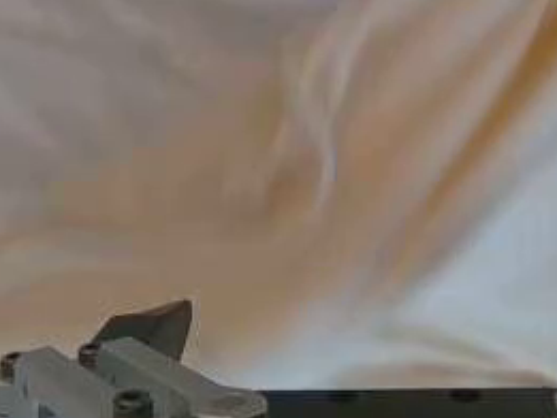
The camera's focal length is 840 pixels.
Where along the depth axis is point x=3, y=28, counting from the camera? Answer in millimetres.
~771 millimetres

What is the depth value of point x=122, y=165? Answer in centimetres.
~58.7 centimetres

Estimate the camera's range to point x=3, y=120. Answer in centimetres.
~60.2 centimetres

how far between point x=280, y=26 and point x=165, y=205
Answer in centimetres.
~61.5 centimetres

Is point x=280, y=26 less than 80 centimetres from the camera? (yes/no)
no

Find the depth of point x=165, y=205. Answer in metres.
~0.521 metres

